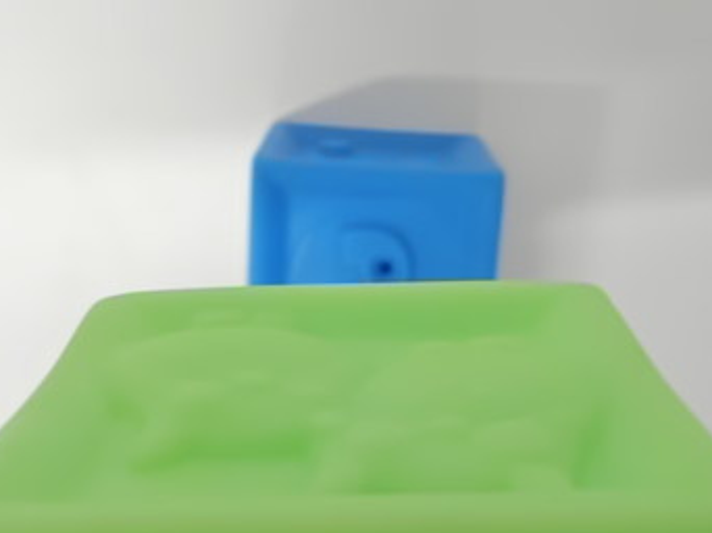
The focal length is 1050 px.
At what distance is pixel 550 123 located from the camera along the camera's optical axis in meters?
0.269

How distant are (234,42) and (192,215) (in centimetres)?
4.5

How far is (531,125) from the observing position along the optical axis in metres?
0.269

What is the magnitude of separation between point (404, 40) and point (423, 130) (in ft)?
0.074

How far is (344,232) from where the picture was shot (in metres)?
0.226

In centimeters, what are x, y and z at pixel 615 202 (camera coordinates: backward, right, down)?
(-27.3, 6.7, -1.6)

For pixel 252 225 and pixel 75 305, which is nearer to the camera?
pixel 252 225

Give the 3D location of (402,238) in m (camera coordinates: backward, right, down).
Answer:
(-0.226, 0.010, -0.006)

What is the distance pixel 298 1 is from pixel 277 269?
76mm

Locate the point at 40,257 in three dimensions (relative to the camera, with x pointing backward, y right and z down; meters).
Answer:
(-0.282, -0.083, -0.002)

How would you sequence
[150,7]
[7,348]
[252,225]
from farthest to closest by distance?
[7,348]
[150,7]
[252,225]

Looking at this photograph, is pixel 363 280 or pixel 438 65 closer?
pixel 363 280

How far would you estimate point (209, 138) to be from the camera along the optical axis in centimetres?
27.3

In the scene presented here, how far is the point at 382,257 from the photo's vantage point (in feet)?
0.744

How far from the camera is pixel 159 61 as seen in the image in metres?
0.269

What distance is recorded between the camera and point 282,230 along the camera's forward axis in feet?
0.741

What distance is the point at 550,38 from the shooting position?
0.865 ft

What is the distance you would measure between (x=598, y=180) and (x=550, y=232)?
1.8 centimetres

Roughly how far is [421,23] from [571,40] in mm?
37

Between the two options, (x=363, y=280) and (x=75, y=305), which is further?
(x=75, y=305)

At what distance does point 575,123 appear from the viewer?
26.8 cm

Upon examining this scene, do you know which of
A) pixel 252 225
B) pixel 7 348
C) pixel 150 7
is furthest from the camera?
pixel 7 348

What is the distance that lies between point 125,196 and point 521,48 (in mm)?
108
